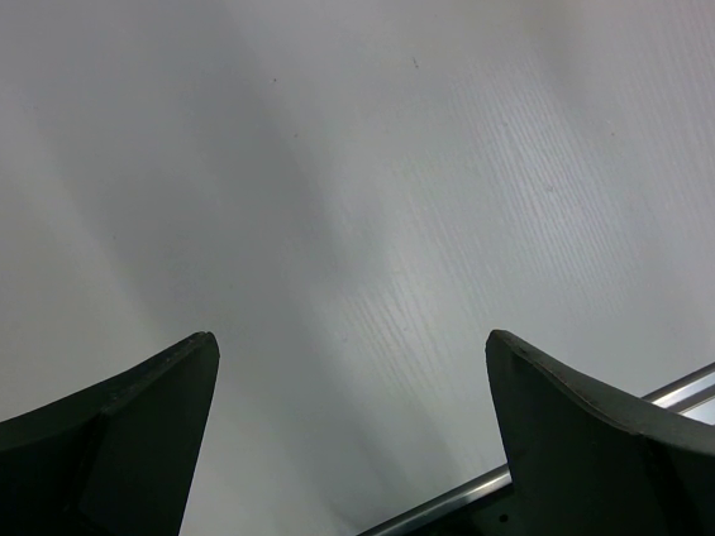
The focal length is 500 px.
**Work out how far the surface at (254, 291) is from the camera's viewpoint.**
12.3 in.

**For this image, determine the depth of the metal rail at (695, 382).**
13.8 in.

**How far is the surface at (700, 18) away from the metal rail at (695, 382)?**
9.5 in.

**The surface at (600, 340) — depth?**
13.4 in.

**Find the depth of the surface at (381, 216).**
12.3 in.

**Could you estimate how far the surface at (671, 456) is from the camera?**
2.4 in.

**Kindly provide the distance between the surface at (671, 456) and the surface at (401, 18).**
11.4 in.

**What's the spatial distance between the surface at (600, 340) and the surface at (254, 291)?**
9.3 in.

